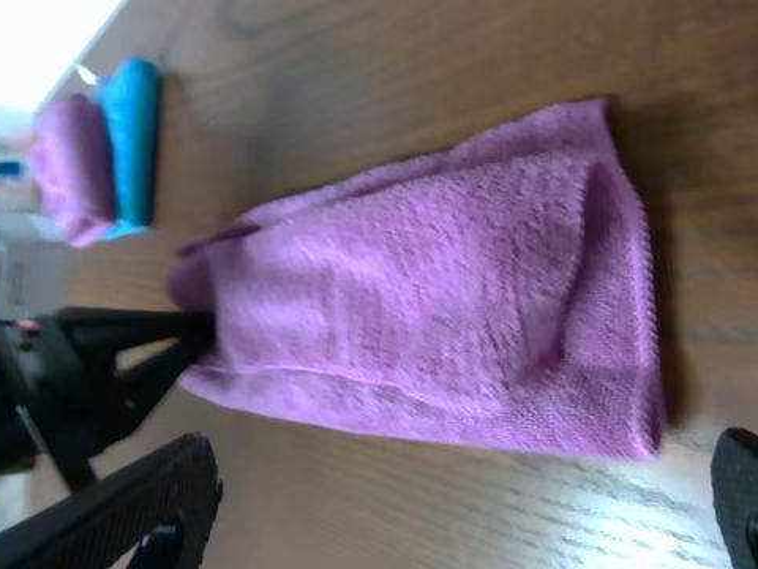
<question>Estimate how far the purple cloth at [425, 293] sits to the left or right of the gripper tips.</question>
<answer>left: 0.011 m</answer>
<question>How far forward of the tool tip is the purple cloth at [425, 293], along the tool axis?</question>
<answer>0.087 m</answer>
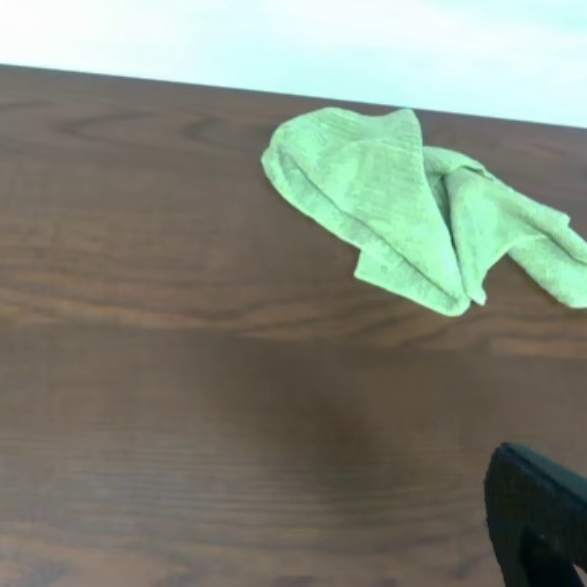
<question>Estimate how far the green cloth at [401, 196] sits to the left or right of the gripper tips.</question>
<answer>right: 0.165 m</answer>
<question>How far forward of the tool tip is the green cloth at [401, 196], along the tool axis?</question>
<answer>0.413 m</answer>
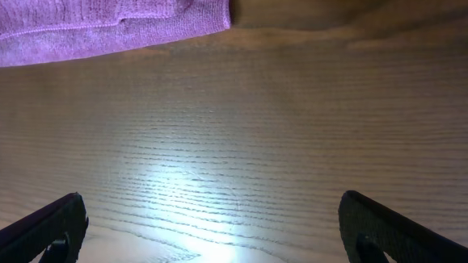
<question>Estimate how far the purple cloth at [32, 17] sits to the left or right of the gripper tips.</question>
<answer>left: 0.156 m</answer>
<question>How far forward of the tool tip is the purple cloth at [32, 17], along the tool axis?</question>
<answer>0.174 m</answer>
